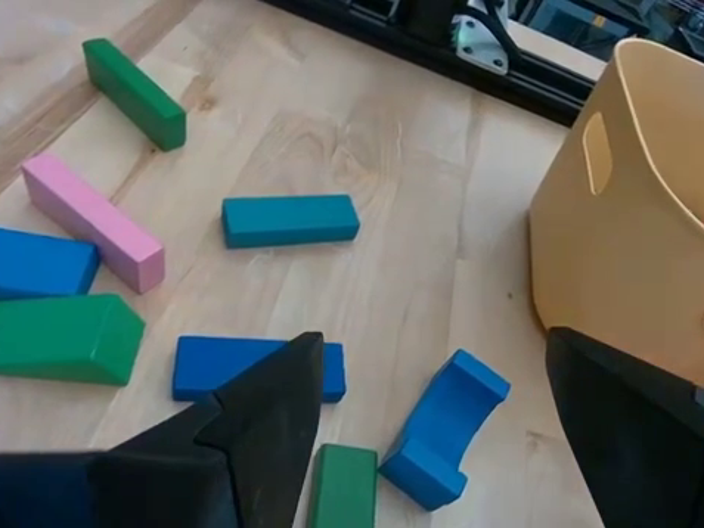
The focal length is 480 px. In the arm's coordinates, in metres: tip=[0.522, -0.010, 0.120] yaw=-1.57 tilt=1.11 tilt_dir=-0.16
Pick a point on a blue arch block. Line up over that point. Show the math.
Blue arch block: pixel (437, 428)
Going straight down, the gripper lands at: (330, 484)
Offset right in the image ≈ 0.047 m
Offset up in the image ≈ 0.029 m
Image right, in the arm's axes = (cos(yaw), sin(yaw)) = (cos(-1.57), sin(-1.57)) = (0.001, -1.000)
Image up, in the arm's axes = (-sin(yaw), cos(yaw)) = (1.000, 0.001)
Move = offset right × image right + offset up × image up = 0.047 × (0.001, -1.000) + 0.029 × (1.000, 0.001) = (0.029, -0.047) m
New position = tip + move = (0.522, -0.010) + (0.029, -0.047) = (0.551, -0.057) m
Length of the move = √(0.029² + (-0.047)²) = 0.055 m
Already lined up (within 0.02 m)? 0.055 ≥ 0.02, so no
